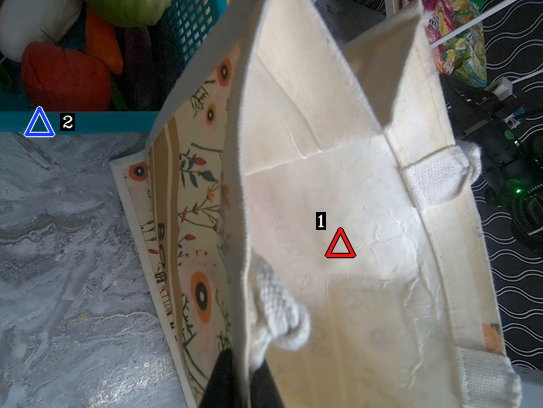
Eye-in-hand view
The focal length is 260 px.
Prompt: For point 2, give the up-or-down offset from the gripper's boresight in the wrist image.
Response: up 60mm

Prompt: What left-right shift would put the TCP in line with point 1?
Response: right 93mm

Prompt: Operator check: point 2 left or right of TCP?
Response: left

